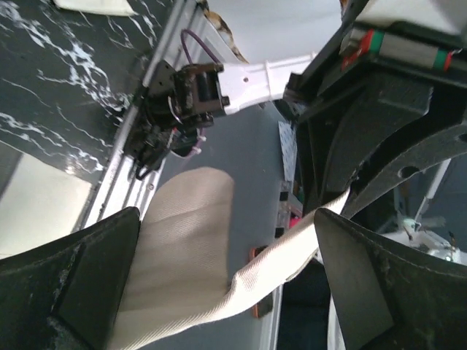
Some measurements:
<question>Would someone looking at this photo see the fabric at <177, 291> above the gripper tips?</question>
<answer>No</answer>
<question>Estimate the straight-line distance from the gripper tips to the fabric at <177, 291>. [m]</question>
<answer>About 0.044 m</answer>
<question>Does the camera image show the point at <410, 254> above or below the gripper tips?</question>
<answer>Below</answer>
